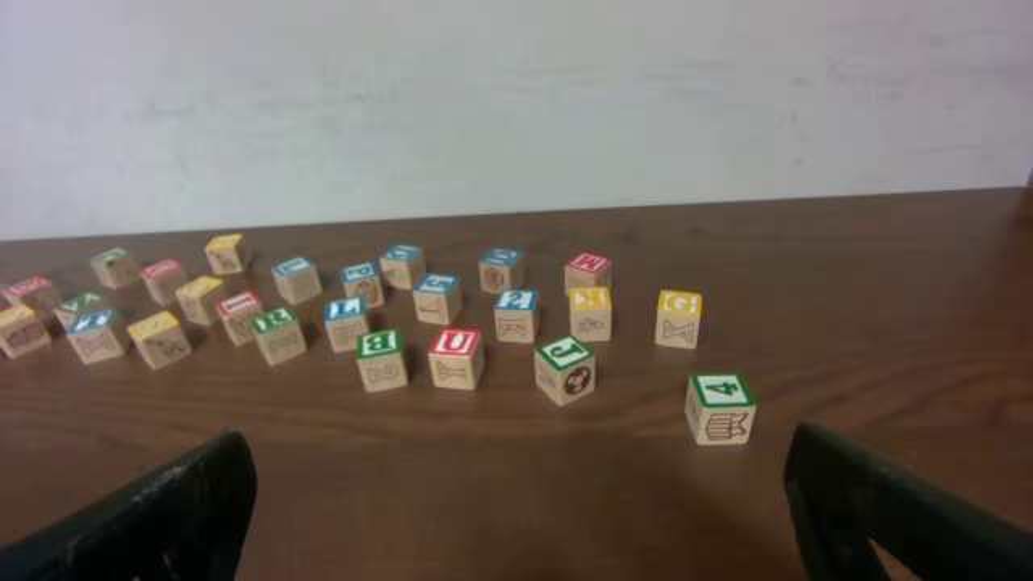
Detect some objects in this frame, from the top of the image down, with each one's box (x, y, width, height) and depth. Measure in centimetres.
- wooden alphabet block: [379, 244, 47, 45], 47.3 cm
- wooden alphabet block: [479, 249, 47, 45], 45.1 cm
- wooden alphabet block: [90, 249, 50, 40], 52.1 cm
- wooden alphabet block: [565, 253, 47, 42], 43.5 cm
- wooden alphabet block: [273, 257, 48, 48], 46.9 cm
- wooden alphabet block: [341, 261, 43, 47], 44.9 cm
- wooden alphabet block: [413, 273, 50, 51], 42.1 cm
- wooden alphabet block: [176, 276, 52, 50], 44.3 cm
- wooden alphabet block: [570, 287, 42, 55], 38.9 cm
- wooden alphabet block: [494, 289, 45, 55], 39.2 cm
- wooden alphabet block: [655, 290, 47, 59], 37.6 cm
- wooden alphabet block: [218, 290, 45, 57], 41.7 cm
- wooden alphabet block: [324, 295, 46, 58], 39.9 cm
- wooden alphabet block: [252, 307, 55, 59], 39.8 cm
- wooden alphabet block: [128, 311, 64, 59], 40.1 cm
- wooden alphabet block: [428, 328, 56, 63], 35.2 cm
- wooden alphabet block: [357, 329, 51, 63], 35.8 cm
- wooden alphabet block: [534, 337, 62, 70], 33.2 cm
- wooden alphabet block: [686, 374, 69, 71], 29.5 cm

